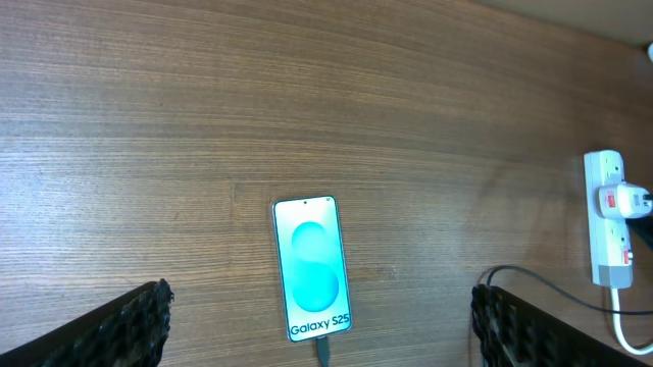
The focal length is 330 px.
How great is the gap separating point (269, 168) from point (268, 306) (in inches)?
5.54

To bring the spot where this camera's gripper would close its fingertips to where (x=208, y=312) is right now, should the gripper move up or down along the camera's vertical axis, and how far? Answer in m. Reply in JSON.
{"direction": "down", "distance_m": 0.089}

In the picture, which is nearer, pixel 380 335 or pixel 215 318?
pixel 215 318

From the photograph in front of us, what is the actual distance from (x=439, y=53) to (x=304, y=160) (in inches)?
9.61

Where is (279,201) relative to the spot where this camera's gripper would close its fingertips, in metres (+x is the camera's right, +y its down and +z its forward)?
(-0.050, -0.016, 0.253)

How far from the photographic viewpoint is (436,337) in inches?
15.43

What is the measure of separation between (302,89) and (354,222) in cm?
16.2

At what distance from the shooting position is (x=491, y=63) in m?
0.472

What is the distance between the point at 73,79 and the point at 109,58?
0.036 meters

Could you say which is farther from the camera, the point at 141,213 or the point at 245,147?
the point at 245,147

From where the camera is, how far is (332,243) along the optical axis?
35.5 centimetres

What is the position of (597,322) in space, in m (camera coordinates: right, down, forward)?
(0.399, 0.204, 0.483)

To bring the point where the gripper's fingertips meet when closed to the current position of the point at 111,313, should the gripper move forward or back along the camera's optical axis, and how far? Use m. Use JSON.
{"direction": "back", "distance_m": 0.022}

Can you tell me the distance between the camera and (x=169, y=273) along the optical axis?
30.8 centimetres

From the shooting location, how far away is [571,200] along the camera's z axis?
49.5cm

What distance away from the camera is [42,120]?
0.950ft

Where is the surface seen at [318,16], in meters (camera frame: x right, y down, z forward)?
(-0.010, -0.199, 0.390)

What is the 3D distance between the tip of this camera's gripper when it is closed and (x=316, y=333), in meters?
0.271

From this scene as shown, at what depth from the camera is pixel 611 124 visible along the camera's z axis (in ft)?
1.791

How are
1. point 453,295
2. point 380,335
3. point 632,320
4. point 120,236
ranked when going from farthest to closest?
point 632,320 > point 453,295 > point 380,335 > point 120,236

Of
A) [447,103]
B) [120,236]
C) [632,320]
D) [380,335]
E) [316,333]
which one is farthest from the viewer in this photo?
[632,320]

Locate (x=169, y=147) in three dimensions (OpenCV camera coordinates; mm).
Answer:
(-153, -36, 321)

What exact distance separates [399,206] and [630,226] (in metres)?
0.422

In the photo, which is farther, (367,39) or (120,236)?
(367,39)

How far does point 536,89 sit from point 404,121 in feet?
0.803

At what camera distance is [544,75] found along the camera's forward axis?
0.506 metres

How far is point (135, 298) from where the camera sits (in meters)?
0.081
